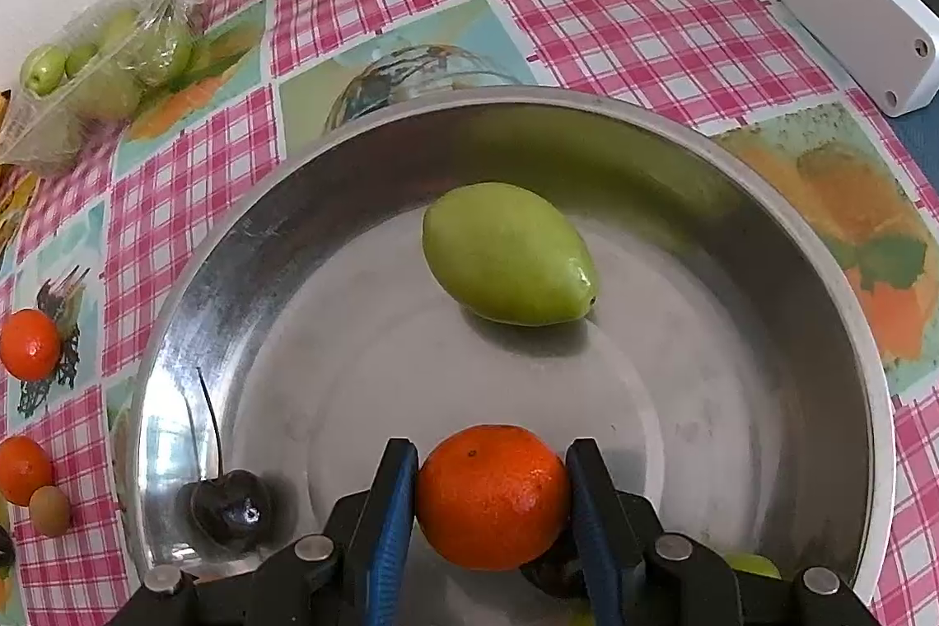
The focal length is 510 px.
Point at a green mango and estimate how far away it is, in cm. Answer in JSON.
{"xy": [499, 246], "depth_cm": 13.4}
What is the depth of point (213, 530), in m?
0.138
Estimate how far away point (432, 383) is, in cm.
15.9
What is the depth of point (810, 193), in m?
0.153
